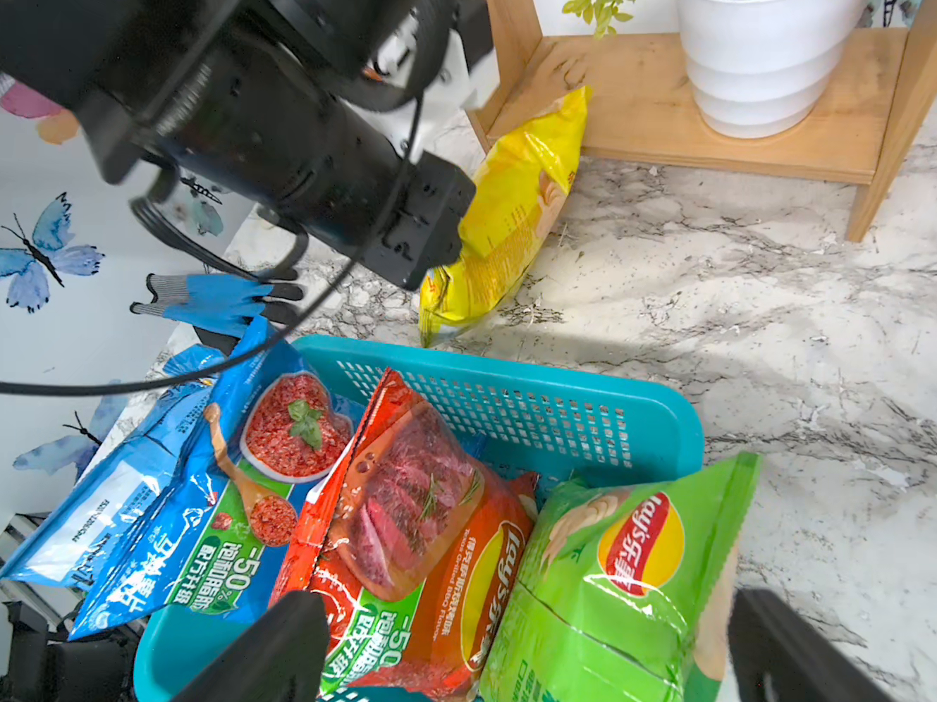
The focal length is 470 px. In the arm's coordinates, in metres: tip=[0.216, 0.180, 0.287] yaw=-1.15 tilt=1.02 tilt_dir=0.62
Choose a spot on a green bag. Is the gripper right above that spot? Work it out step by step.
Green bag: at (589, 674)
Spot straight below the gripper: (604, 633)
Offset right in the picture ≈ -0.007 m
Offset up in the picture ≈ -0.012 m
Picture right, in the arm's axes = (cos(yaw), sin(yaw)) = (cos(-1.15), sin(-1.15)) = (0.408, -0.913)
Picture up, in the arm's axes = (-sin(yaw), cos(yaw)) = (0.913, 0.408)
Move = offset right × picture right + offset up × picture up = -0.007 × (0.408, -0.913) + (-0.012) × (0.913, 0.408) = (-0.014, 0.001) m
Target = tip + move = (0.216, 0.180) + (-0.014, 0.001) = (0.202, 0.181) m
Distance to move = √((-0.014)² + 0.001²) = 0.014 m
Lined up (within 0.02 m)? 0.014 < 0.02, so yes
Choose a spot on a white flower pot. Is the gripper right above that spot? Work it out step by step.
White flower pot: at (763, 48)
Spot straight below the gripper: (604, 633)
Offset right in the picture ≈ 0.130 m
Offset up in the picture ≈ 0.310 m
Picture right, in the arm's axes = (cos(yaw), sin(yaw)) = (cos(-1.15), sin(-1.15)) = (0.408, -0.913)
Picture up, in the arm's axes = (-sin(yaw), cos(yaw)) = (0.913, 0.408)
Move = offset right × picture right + offset up × picture up = 0.130 × (0.408, -0.913) + 0.310 × (0.913, 0.408) = (0.336, 0.008) m
Target = tip + move = (0.216, 0.180) + (0.336, 0.008) = (0.552, 0.188) m
Distance to move = √(0.336² + 0.008²) = 0.336 m
Lined up (within 0.02 m)? 0.336 ≥ 0.02, so no
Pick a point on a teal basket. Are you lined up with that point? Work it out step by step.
Teal basket: at (561, 421)
Spot straight below the gripper: (604, 633)
Offset right in the picture ≈ -0.037 m
Offset up in the picture ≈ 0.128 m
Picture right, in the arm's axes = (cos(yaw), sin(yaw)) = (cos(-1.15), sin(-1.15)) = (0.408, -0.913)
Picture up, in the arm's axes = (-sin(yaw), cos(yaw)) = (0.913, 0.408)
Move = offset right × picture right + offset up × picture up = -0.037 × (0.408, -0.913) + 0.128 × (0.913, 0.408) = (0.102, 0.086) m
Target = tip + move = (0.216, 0.180) + (0.102, 0.086) = (0.318, 0.266) m
Distance to move = √(0.102² + 0.086²) = 0.133 m
Lined up (within 0.02 m)? 0.133 ≥ 0.02, so no
